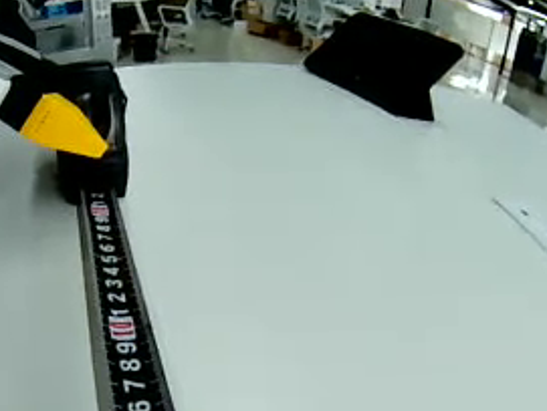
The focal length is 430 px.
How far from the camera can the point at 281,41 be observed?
5050 millimetres

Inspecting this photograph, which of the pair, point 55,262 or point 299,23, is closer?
point 55,262

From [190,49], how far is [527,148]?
416.6cm

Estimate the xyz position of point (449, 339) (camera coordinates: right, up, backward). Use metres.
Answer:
(0.098, -0.065, -0.211)

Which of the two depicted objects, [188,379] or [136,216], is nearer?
[188,379]

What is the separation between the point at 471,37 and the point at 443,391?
5.95 metres

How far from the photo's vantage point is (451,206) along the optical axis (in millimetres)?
352

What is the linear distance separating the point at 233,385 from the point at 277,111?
38.1cm

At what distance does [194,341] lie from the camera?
0.18 meters

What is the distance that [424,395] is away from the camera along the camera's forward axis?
174mm

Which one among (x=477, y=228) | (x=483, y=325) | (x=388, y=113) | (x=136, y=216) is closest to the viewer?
(x=483, y=325)

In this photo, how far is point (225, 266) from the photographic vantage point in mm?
234

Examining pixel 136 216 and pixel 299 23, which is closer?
pixel 136 216

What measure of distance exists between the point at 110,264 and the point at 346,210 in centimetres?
17.3

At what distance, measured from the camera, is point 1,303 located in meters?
0.19

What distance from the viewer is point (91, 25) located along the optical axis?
118.0cm

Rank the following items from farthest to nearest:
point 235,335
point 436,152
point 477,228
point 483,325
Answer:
1. point 436,152
2. point 477,228
3. point 483,325
4. point 235,335

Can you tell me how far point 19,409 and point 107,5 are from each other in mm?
1289

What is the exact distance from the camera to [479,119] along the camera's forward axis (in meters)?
0.69

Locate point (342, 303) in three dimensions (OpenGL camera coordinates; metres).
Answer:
(0.037, -0.050, -0.221)

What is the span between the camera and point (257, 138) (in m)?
0.41

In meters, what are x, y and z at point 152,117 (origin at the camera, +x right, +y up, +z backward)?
(-0.125, 0.099, -0.447)

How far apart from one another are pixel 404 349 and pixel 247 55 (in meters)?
4.25
